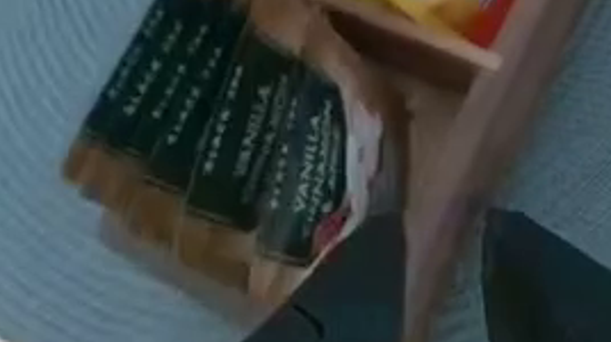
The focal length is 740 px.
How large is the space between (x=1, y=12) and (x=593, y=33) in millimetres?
233

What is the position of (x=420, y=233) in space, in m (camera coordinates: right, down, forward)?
(0.031, 0.016, 0.197)

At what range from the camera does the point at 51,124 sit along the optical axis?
0.931ft

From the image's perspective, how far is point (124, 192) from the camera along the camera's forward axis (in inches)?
7.45

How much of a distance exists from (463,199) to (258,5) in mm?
77

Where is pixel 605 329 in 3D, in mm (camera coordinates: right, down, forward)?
(28, 15, 69)

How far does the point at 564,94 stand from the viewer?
0.727 feet

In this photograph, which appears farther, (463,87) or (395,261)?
(463,87)

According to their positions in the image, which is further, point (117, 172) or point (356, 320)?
point (117, 172)

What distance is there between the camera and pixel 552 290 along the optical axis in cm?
7.8

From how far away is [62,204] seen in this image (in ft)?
0.892

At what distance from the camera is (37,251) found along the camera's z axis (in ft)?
0.885

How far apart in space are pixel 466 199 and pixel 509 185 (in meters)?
0.022

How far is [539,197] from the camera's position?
21.6 cm

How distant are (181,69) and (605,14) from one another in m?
0.133

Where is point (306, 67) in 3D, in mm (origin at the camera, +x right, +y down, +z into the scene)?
(1, -27, 188)

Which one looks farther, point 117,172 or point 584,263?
point 117,172

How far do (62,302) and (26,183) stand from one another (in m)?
0.048

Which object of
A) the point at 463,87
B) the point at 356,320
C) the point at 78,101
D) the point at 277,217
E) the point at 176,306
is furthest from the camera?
the point at 78,101

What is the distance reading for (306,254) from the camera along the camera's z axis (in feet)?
0.597

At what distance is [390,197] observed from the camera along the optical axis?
200mm

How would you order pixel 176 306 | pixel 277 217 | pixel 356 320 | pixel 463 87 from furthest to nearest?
pixel 176 306
pixel 463 87
pixel 277 217
pixel 356 320

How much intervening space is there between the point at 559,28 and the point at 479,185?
0.054 metres
